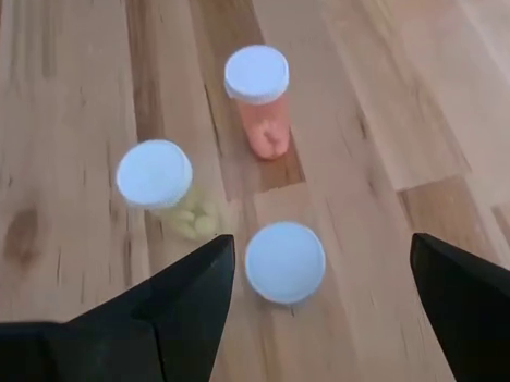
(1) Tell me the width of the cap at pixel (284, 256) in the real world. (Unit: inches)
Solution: Around 1.0 in, I'd say.
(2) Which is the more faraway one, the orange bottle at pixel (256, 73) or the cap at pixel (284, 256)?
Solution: The orange bottle, by depth.
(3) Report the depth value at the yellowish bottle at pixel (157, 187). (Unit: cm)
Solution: About 12.3 cm from the camera.
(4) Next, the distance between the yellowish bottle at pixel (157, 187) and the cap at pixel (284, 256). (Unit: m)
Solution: Best guess: 0.051 m.
